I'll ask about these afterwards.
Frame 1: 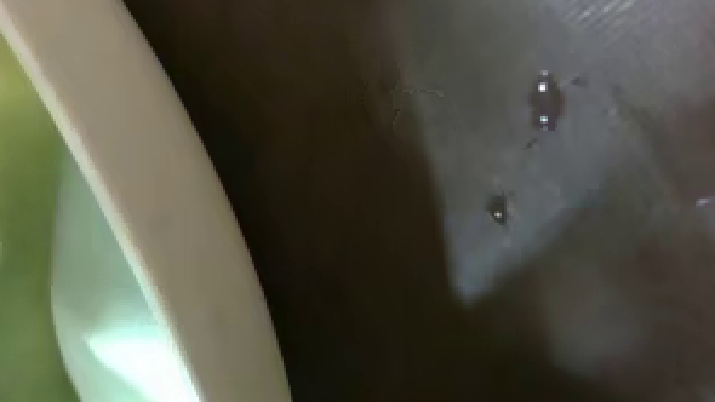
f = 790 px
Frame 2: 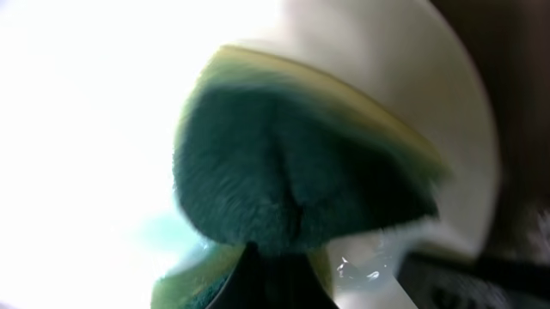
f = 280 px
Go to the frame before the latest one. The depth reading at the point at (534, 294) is 6.8 cm.
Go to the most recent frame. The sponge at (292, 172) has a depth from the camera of 9.9 cm.
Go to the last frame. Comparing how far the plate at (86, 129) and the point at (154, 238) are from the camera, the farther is the point at (154, 238).
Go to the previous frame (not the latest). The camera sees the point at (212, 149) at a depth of 8.5 cm.
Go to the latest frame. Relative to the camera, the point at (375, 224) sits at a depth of 11.9 cm.
